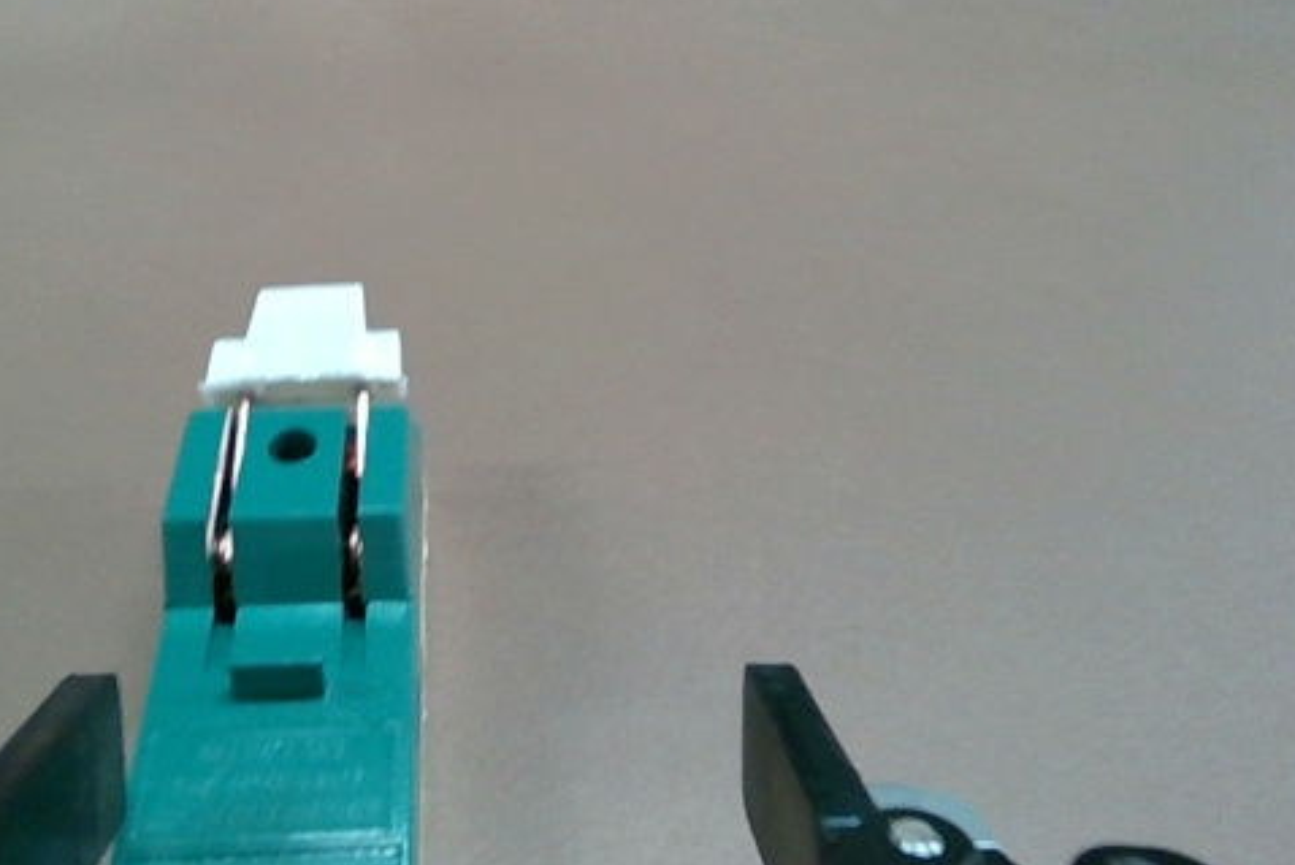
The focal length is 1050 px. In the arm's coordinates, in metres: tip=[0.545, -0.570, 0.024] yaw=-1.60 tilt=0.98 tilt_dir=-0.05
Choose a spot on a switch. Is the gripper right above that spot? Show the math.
Switch: pixel (280, 719)
Where the gripper would land: (442, 782)
Error right in the image ≈ -0.024 m
Error up in the image ≈ -0.007 m (measured parallel to the ground, though from here the point appears above the landing spot)
Image right, in the arm's axes = (cos(yaw), sin(yaw)) = (cos(-1.60), sin(-1.60)) = (-0.029, -1.000)
Image up, in the arm's axes = (-sin(yaw), cos(yaw)) = (1.000, -0.029)
Move = error right × image right + error up × image up = -0.024 × (-0.029, -1.000) + (-0.007) × (1.000, -0.029) = (-0.006, 0.024) m
Goal = tip + move = (0.545, -0.570) + (-0.006, 0.024) = (0.539, -0.546) m
Length of the move = √((-0.006)² + 0.024²) = 0.025 m
Lined up (within 0.02 m)? 0.025 ≥ 0.02, so no
